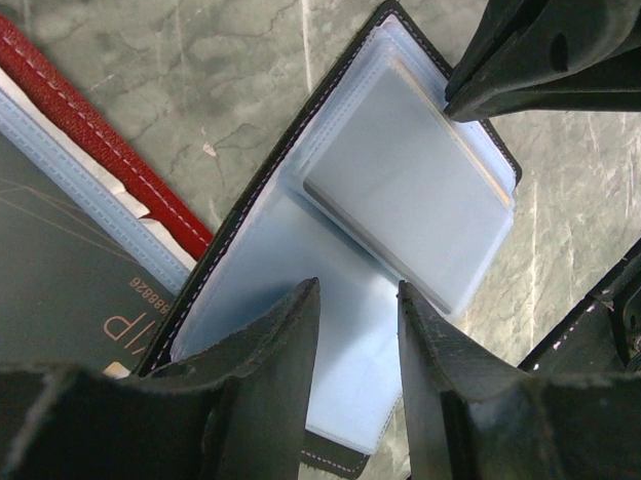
Looking from the camera, on which side of the light blue credit card at (403, 183) would you find the dark grey card at (14, 244), right or left? left
To bring the red-edged wallet at (95, 131) within the gripper's grasp, should the gripper travel toward the camera image's left side? yes
To crop the dark grey card at (14, 244) out of the photo while keeping the red-edged wallet at (95, 131), which edge should you trim from: top or bottom? bottom
Taking image rows numbered from the top, is the row of the dark grey card at (14, 244) minus the row of the red-edged wallet at (95, 131) negative or positive? positive
Would pushing the dark grey card at (14, 244) toward the gripper mean moving it leftward in the camera's view? no
After spinning the image half a turn, is the red-edged wallet at (95, 131) on the left-hand side? no
